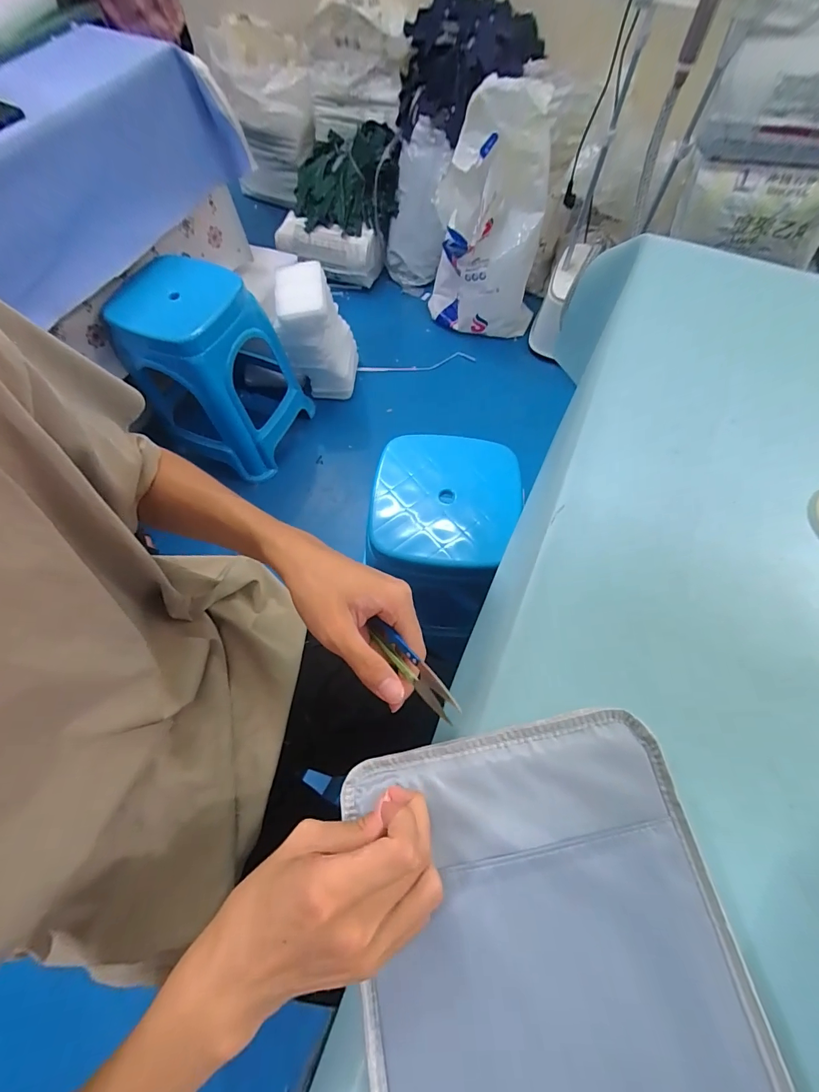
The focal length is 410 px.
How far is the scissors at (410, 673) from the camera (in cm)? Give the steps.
Edge pixels: (370, 619), (458, 711)
Actual span parallel to the image plane ≈ 9.5 cm
Span in the image = √((458 - 370)² + (711 - 619)²) = 127 px
Depth = focal length · actual span / span in the image = 410 · 9.5 / 127 = 30.7 cm
